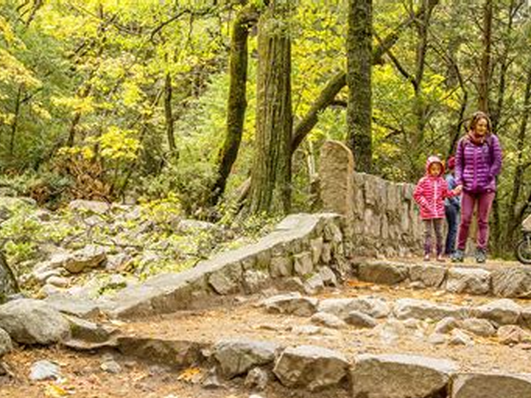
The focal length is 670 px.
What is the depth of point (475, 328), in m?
5.035
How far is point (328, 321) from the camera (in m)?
5.121
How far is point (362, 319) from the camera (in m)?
5.219
